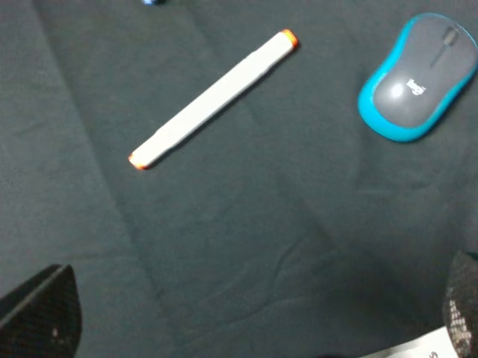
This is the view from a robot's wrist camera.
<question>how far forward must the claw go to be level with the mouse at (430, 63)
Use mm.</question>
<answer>214 millimeters</answer>
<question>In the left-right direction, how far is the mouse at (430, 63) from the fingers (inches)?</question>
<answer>Right 4.9 inches</answer>
